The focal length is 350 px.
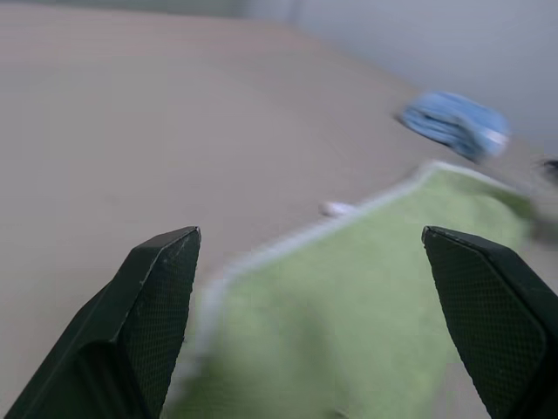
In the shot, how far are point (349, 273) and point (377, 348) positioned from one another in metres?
0.058

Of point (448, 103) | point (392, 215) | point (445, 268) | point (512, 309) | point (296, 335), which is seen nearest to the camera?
point (512, 309)

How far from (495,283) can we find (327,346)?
5.61 inches

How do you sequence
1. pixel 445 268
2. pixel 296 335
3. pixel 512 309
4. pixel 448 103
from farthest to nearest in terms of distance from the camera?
1. pixel 448 103
2. pixel 296 335
3. pixel 445 268
4. pixel 512 309

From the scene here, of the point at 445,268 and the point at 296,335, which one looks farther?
the point at 296,335

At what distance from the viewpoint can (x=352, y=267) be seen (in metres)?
0.253

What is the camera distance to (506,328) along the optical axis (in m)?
0.065

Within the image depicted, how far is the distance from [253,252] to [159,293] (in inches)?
6.56

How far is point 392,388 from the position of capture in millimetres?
187

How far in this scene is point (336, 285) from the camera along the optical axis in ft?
0.773

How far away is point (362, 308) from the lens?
0.225 meters

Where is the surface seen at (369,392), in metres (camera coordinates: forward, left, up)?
(0.182, -0.048, -0.096)

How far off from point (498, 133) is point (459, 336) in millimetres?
544

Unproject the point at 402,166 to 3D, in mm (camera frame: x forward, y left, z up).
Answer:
(418, -150, 55)

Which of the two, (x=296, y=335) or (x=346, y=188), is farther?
(x=346, y=188)

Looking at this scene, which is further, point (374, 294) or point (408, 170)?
point (408, 170)

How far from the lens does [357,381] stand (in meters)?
0.184

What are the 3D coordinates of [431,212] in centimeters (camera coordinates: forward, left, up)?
(34.6, -15.4, -0.1)

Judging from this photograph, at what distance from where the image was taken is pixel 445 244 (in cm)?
9.1

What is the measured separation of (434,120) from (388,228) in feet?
1.066

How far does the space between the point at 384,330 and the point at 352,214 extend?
0.114 m

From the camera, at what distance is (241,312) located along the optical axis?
197mm

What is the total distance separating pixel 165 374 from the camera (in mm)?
72
